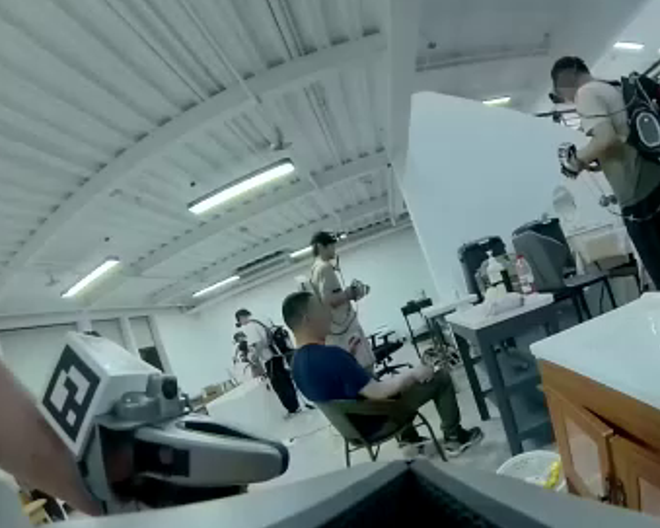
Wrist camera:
Along the camera's viewing axis, the spot at pixel (555, 365) is 1.5 ft out.
The spot at pixel (559, 464) is at a depth of 2.1 ft.
Looking at the spot at pixel (287, 129) and the spot at pixel (509, 322), the camera sits closer to the spot at pixel (509, 322).
Of the spot at pixel (252, 71) and the spot at pixel (479, 242), the lower depth value goes to the spot at pixel (252, 71).
The distance from the camera to the spot at pixel (330, 143) is 11.2 ft.
Between the spot at pixel (559, 464) and the spot at pixel (479, 242), the distance is 9.4 ft.
The direct distance between the spot at pixel (287, 129) and the spot at pixel (330, 143) works out to 2.1 ft.
